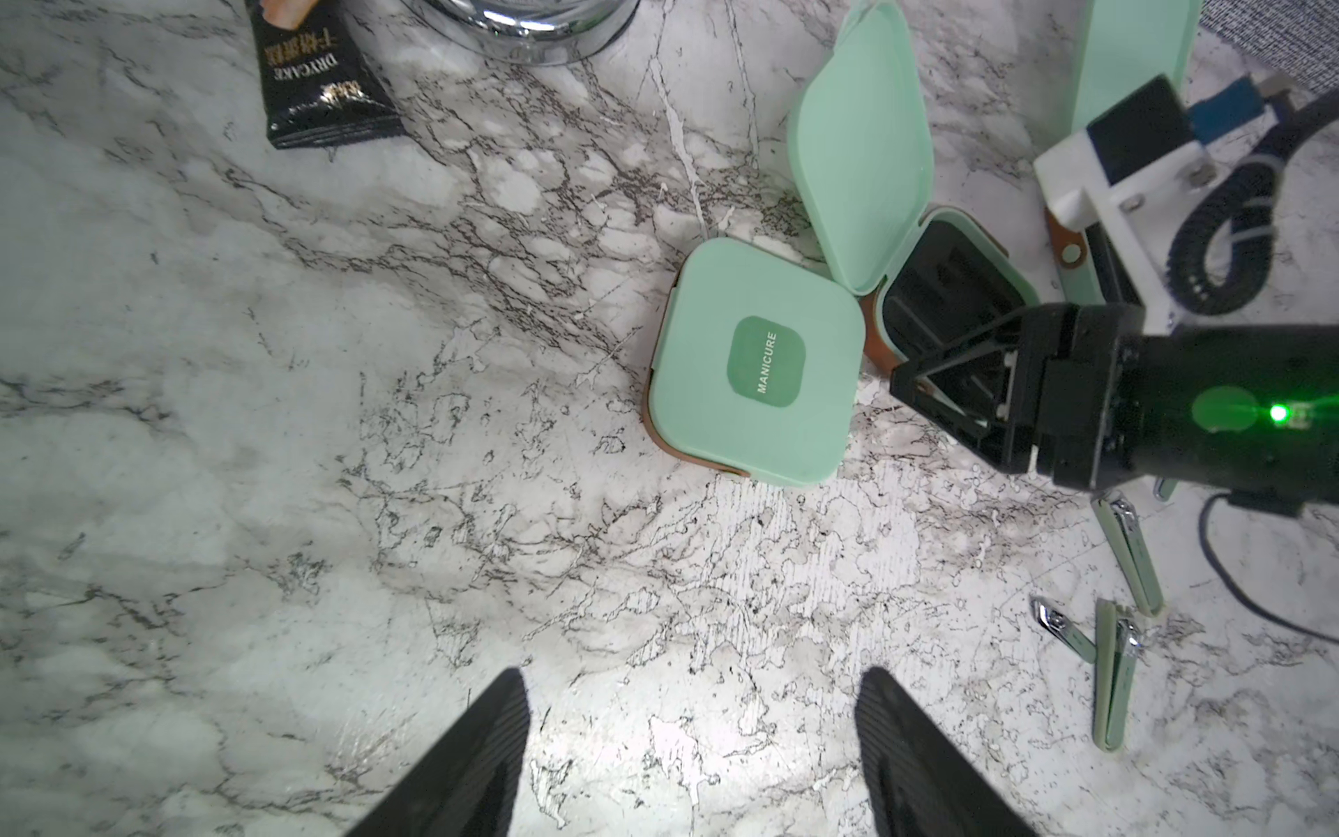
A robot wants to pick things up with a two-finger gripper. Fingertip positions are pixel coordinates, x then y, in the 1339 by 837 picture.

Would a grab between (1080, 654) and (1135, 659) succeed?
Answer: Yes

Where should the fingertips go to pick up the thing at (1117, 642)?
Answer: [[1077, 673], [1137, 694]]

